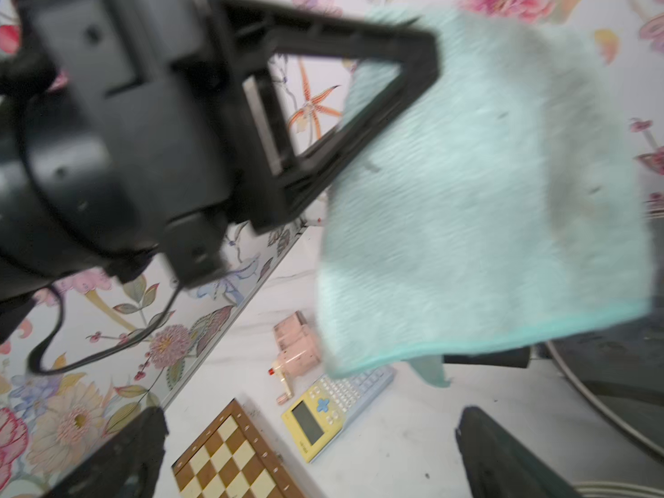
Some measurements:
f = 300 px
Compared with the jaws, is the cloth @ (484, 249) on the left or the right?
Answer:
right
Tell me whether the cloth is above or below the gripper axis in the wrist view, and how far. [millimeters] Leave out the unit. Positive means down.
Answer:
-31
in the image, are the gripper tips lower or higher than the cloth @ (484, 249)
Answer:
lower
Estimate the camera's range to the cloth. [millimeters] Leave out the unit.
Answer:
132
